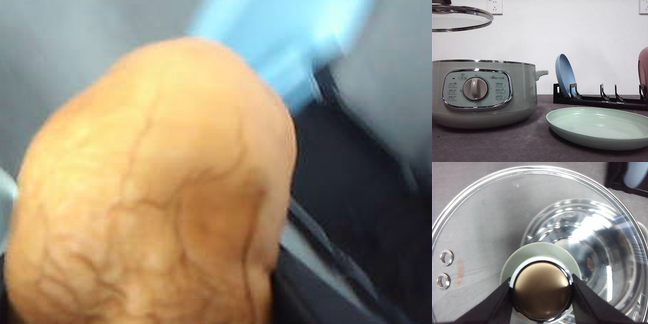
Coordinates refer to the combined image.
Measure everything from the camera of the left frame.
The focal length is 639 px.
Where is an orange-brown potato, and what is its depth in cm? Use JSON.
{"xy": [149, 253], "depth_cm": 9.7}
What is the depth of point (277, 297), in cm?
10.6
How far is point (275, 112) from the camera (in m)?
0.114
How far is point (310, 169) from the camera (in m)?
0.533
